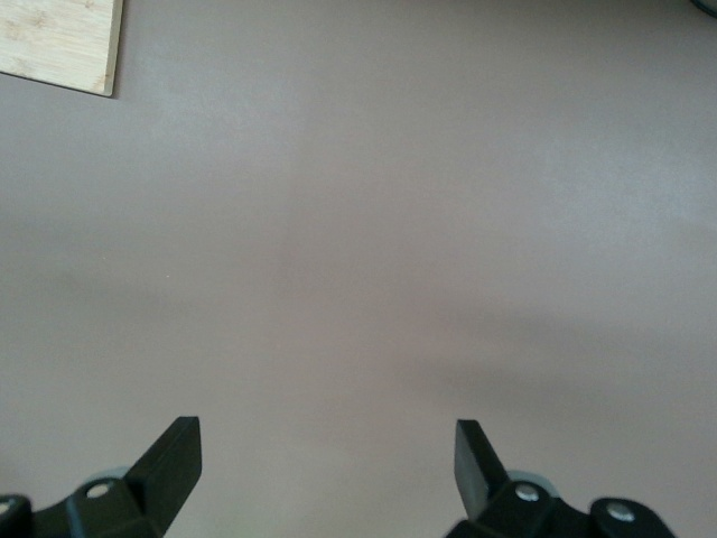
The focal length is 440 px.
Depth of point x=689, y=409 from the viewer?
About 57.5 centimeters from the camera.

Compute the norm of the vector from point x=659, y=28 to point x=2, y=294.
~87.6 centimeters

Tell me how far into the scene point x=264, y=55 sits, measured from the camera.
About 50.8 centimeters from the camera.

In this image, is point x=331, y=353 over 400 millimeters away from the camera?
yes

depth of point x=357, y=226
54.2 centimeters from the camera.

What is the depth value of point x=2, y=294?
56.9 centimeters or so.

